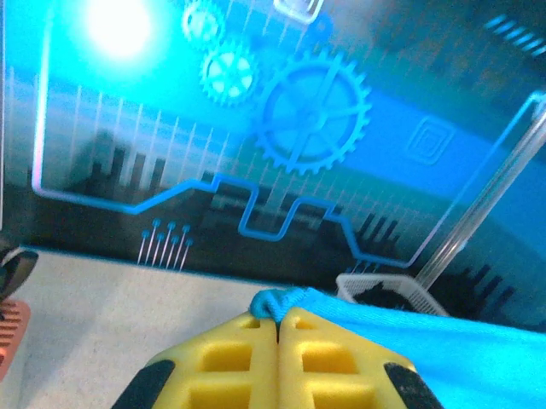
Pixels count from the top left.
> hey which is further back, the spot at pixel (211,368) or the spot at pixel (524,368)
the spot at pixel (524,368)
> distance from camera to the spot at pixel (235,224)?
roughly 86.6 centimeters
> Distance of the spot at pixel (255,261) from the lens?
roughly 94.4 centimeters
> How far back from the lens is the spot at pixel (407,363)?
roughly 6.2 centimeters
> How much distance separates the camera from the spot at pixel (251,42)?
roughly 64.8 centimeters
